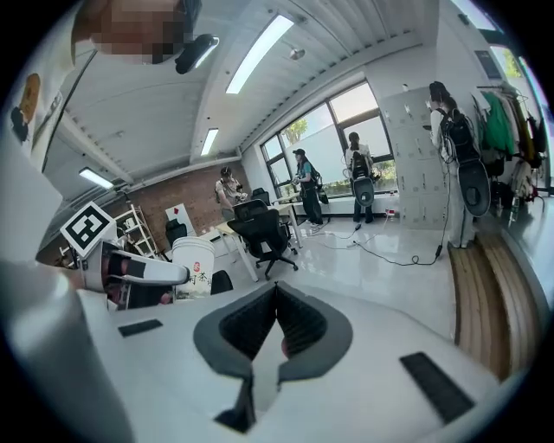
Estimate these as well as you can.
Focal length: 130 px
Please tell me the depth of the spot seen at column 195, row 264 as seen from the camera. Answer in m. Tell me briefly. Answer: 0.18 m or so.
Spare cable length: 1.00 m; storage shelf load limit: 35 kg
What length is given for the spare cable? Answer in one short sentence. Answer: The spare cable is 1.00 m long.
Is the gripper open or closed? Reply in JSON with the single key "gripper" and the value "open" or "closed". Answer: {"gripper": "closed"}
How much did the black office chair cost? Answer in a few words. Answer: Can't tell from the photo.
In this picture, how far from the camera is the spot at column 339, row 260? Answer in m. Tell me briefly. Answer: 1.49 m, roughly.
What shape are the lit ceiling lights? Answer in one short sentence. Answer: The ceiling lights are long, thin rectangles.
